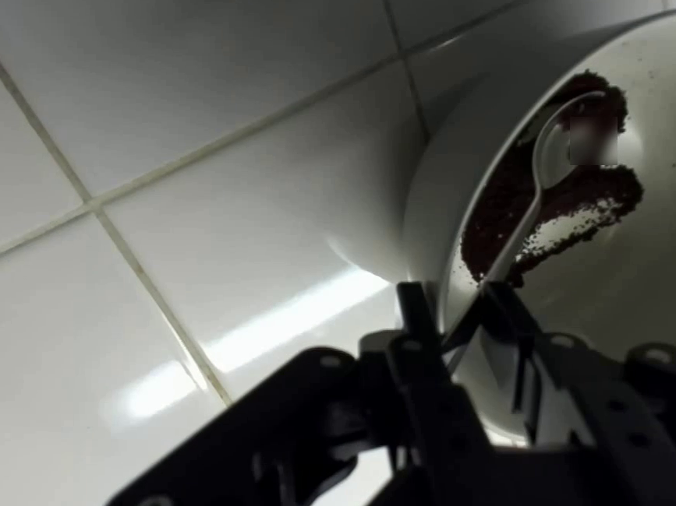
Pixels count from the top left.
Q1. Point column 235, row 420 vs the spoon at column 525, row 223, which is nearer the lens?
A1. Point column 235, row 420

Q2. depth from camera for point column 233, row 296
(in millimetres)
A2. 214 millimetres

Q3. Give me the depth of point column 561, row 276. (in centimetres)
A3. 24.5 centimetres

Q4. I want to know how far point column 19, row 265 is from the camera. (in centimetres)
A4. 18.2 centimetres

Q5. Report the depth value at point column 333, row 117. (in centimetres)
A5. 19.5 centimetres

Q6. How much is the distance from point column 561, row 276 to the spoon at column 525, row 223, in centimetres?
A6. 3.6 centimetres

